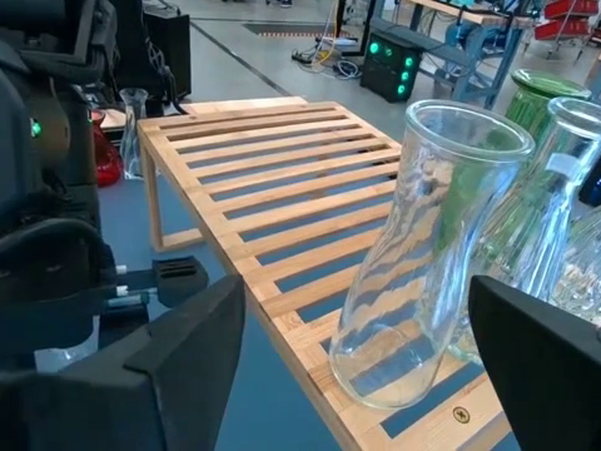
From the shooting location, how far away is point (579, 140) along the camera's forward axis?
170 mm

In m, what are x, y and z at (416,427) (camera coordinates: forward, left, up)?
(0.195, -0.057, -0.099)

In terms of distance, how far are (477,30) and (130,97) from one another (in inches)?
103.49

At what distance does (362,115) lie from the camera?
2760mm

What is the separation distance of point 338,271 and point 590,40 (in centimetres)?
567.6

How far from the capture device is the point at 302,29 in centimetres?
408.4

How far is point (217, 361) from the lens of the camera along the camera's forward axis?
7.0 centimetres

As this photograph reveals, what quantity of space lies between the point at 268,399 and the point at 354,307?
0.716ft

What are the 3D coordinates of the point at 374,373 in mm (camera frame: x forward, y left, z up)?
(199, -37, -73)

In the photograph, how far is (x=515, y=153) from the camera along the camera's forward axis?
13.6cm

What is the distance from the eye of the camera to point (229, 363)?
0.250 ft

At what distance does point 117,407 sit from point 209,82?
9.929ft

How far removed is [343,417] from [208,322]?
0.475ft

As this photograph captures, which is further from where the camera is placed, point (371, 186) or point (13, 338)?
point (371, 186)

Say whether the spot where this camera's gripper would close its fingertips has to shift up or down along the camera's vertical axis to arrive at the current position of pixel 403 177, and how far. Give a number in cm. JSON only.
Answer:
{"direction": "up", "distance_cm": 3.7}

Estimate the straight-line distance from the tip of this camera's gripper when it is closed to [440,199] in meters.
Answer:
0.06

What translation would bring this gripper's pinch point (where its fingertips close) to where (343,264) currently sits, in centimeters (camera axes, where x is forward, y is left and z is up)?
(19.2, -1.5, -1.1)

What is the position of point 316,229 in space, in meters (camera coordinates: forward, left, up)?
(0.314, -0.012, -0.003)

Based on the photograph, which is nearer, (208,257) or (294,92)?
(208,257)

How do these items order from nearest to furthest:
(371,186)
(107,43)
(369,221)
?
1. (107,43)
2. (369,221)
3. (371,186)

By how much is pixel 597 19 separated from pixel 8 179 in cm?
588.6

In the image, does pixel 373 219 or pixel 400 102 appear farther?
pixel 400 102

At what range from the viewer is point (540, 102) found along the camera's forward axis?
9.55 inches

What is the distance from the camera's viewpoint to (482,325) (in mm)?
94

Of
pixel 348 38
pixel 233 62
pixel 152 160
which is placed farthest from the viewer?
pixel 348 38

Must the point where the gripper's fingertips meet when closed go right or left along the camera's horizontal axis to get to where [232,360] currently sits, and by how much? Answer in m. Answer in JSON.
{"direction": "left", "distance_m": 0.030}

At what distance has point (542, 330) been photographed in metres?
0.07
